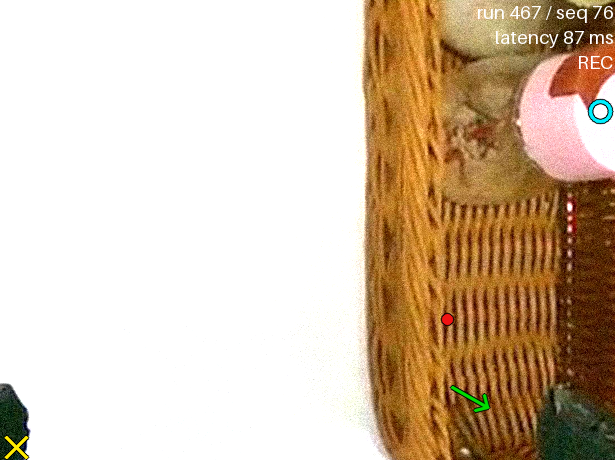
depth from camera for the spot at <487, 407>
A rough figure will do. Estimated at 410 millimetres.
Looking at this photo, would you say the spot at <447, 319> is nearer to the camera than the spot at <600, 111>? Nope
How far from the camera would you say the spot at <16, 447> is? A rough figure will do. Close to 148 millimetres.
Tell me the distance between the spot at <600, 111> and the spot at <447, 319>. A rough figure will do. 133 millimetres
